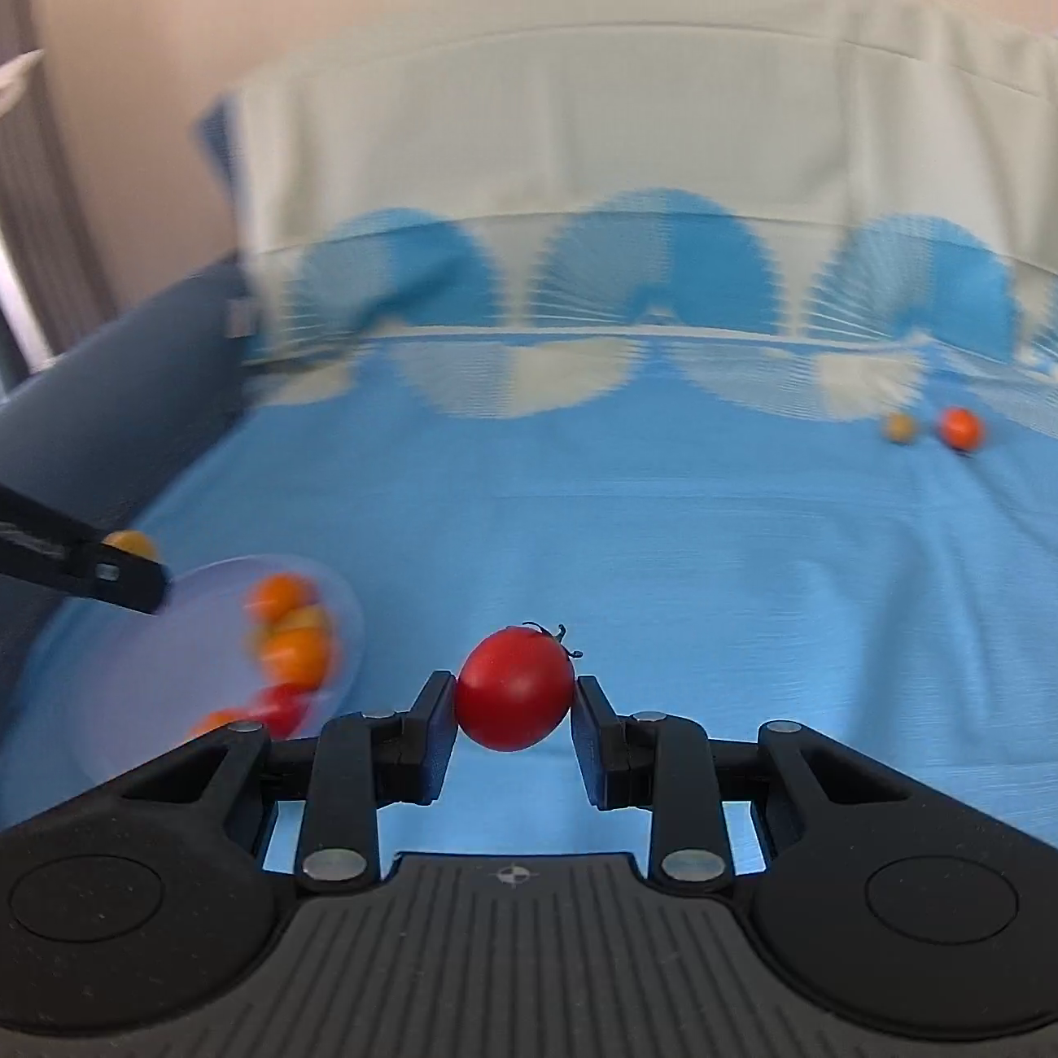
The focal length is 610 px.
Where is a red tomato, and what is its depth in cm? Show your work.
Pixel: (515, 681)
Opposite edges: (505, 750), (525, 627)
Span in pixels = √((525 - 505)² + (750 - 627)²) = 125 px
Real span ≈ 2.8 cm
Distance = focal length × real span / span in pixels = 610 × 2.8 / 125 = 13.7 cm
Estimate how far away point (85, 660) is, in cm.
37.1
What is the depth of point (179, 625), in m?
0.37
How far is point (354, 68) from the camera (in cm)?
50.0
